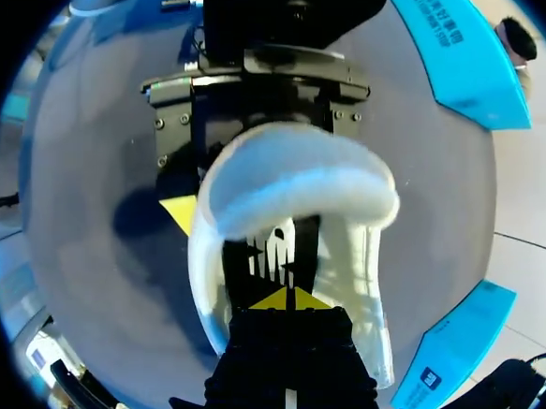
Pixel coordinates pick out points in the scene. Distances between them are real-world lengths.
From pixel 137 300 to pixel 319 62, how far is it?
23.9 cm

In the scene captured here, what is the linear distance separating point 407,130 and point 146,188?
26.8 centimetres

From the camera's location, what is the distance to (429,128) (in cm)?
18.2

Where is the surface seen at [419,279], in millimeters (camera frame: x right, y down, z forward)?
(200, 102, 203)

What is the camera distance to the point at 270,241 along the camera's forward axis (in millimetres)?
115

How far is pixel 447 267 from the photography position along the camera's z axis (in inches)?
8.55

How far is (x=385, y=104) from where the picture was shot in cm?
16.7

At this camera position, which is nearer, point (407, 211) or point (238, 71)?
point (238, 71)

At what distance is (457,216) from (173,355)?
0.439 meters

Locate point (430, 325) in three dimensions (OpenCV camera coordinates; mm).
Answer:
(296, 229, 232)

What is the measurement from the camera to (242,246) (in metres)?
0.109

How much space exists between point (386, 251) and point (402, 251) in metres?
0.028

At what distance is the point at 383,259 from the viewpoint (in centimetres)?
18.5

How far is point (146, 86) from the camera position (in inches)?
2.94

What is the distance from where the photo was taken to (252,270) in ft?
0.373

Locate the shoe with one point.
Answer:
[297, 182]

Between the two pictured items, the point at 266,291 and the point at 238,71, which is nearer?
the point at 238,71

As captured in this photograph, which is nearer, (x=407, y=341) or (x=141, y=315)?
(x=141, y=315)
